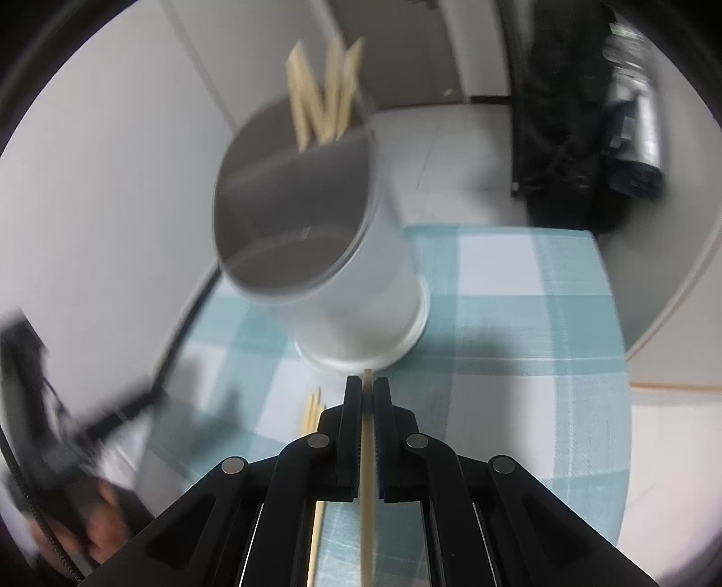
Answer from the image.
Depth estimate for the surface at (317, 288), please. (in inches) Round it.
5 in
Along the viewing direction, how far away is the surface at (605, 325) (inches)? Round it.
6 in
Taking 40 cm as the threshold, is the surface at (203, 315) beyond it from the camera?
no
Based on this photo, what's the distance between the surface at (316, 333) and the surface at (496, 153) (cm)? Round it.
139 cm
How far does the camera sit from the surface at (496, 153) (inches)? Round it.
43 in
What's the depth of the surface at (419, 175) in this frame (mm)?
1129 mm
